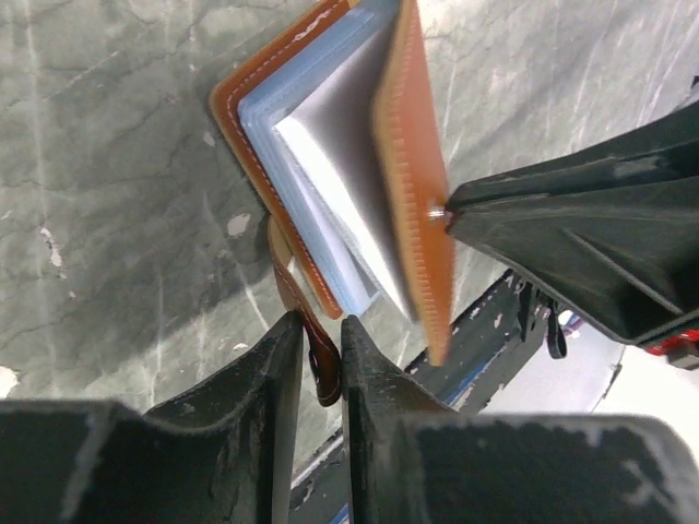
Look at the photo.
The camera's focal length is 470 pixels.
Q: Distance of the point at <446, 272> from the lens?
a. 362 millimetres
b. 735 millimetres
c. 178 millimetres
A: c. 178 millimetres
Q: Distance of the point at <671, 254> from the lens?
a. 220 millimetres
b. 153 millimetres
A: b. 153 millimetres
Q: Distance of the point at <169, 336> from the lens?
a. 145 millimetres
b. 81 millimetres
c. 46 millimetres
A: a. 145 millimetres
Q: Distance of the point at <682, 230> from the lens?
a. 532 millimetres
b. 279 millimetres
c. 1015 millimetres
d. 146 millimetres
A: d. 146 millimetres
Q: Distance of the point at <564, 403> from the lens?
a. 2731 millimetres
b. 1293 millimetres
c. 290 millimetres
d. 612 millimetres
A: d. 612 millimetres
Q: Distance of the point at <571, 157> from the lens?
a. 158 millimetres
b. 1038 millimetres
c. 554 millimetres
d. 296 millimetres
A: a. 158 millimetres
